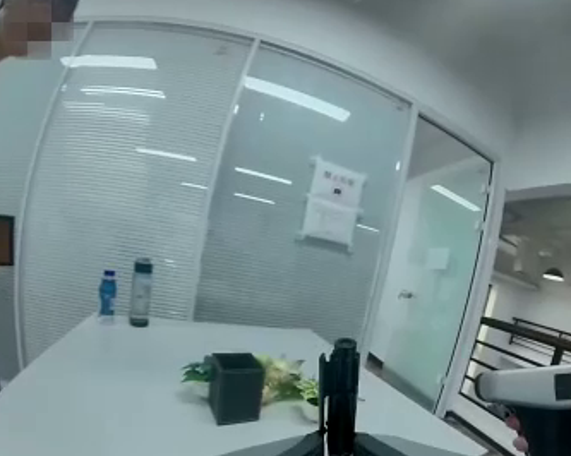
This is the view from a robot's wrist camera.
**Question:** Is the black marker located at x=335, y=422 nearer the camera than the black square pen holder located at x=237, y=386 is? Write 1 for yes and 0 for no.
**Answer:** 1

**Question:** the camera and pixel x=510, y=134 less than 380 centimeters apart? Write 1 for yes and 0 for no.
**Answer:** 1

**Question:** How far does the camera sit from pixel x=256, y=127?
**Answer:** Roughly 156.1 centimeters.

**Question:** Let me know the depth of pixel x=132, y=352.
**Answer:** Looks like 66.1 centimeters.

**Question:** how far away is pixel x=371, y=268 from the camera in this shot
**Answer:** Approximately 159.4 centimeters.

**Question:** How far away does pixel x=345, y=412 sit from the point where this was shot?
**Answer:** Maybe 8.4 centimeters.

